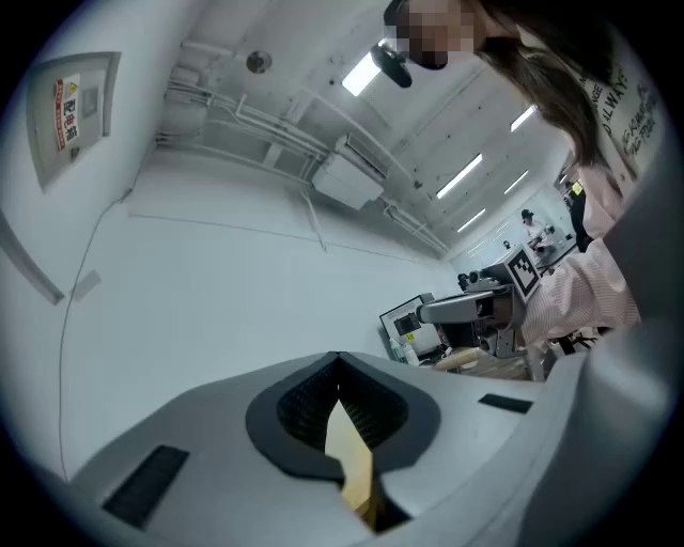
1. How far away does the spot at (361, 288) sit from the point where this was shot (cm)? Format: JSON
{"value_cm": 166.5}
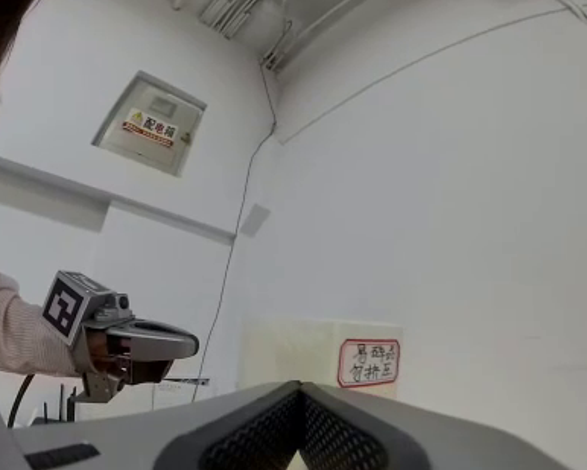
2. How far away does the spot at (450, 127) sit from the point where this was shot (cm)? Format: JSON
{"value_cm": 64.0}
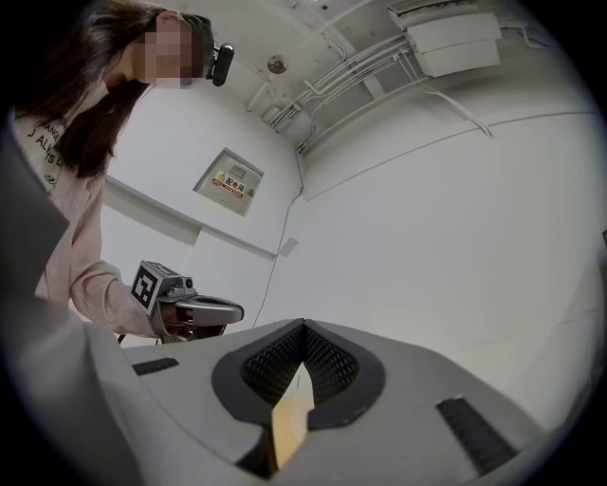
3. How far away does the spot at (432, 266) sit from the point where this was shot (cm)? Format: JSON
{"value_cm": 51.2}
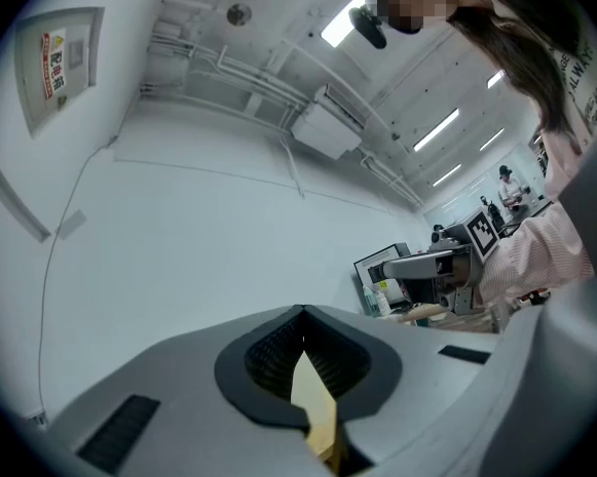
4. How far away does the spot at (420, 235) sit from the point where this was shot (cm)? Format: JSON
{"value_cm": 445.7}
